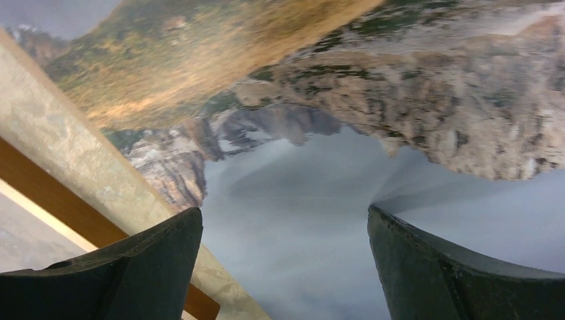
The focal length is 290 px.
Query: I want to know how far the point at (503, 55) is from the camera. I need it in cm. A rough figure will do.
Result: About 9 centimeters.
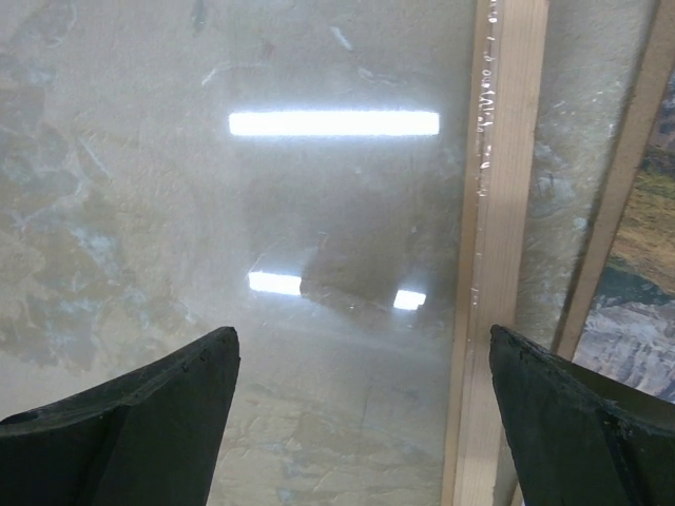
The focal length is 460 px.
Query: I want to know how far the point at (557, 346) is from the camera. I need it in cm. A rough figure will do.
Result: About 17 centimeters.
